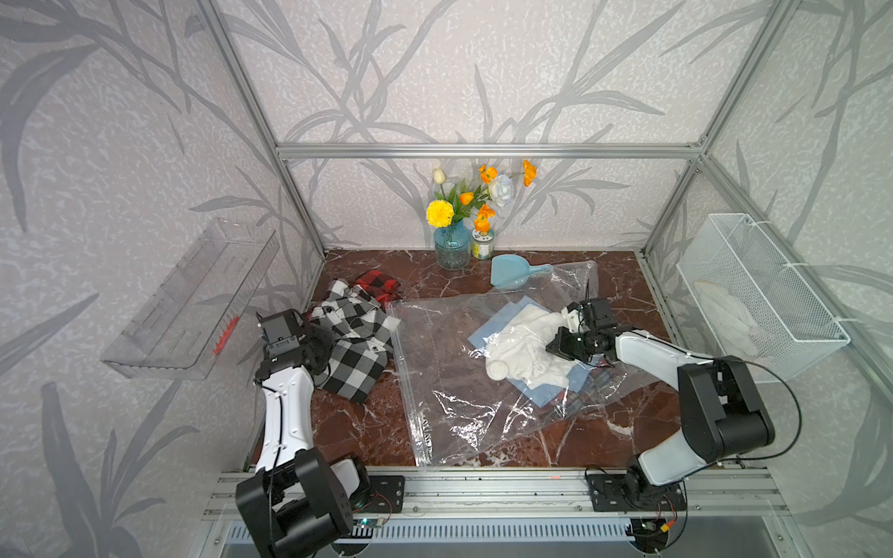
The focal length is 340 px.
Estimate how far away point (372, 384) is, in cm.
89.9
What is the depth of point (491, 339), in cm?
91.2
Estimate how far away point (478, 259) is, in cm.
120.8
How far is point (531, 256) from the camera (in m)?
1.22
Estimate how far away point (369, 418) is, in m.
0.86
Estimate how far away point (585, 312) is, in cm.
78.6
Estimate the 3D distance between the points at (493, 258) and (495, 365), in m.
0.44
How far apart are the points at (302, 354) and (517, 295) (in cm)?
69.3
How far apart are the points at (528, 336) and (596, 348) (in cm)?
25.0
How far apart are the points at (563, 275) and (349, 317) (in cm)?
65.9
